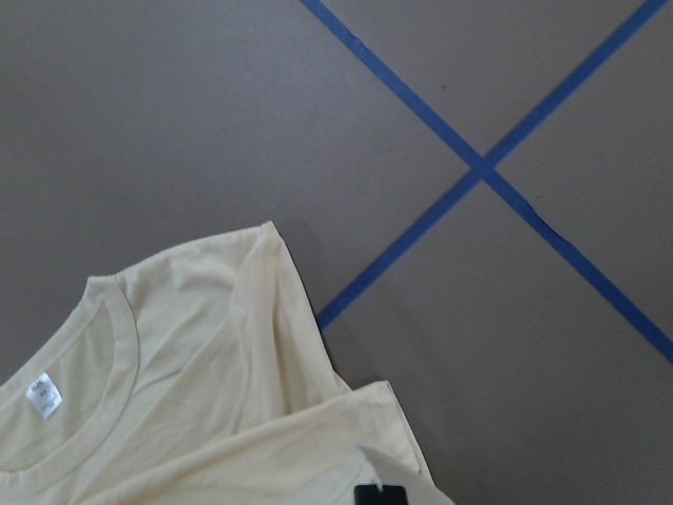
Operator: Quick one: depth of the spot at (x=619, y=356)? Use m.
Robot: roughly 0.297 meters
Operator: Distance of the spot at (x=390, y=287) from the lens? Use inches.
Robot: roughly 12.7 inches
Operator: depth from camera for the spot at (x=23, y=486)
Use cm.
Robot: roughly 33.9 centimeters
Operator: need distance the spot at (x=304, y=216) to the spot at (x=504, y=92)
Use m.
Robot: roughly 0.158 meters
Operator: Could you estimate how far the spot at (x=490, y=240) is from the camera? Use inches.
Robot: roughly 12.4 inches
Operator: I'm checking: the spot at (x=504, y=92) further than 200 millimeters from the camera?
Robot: yep
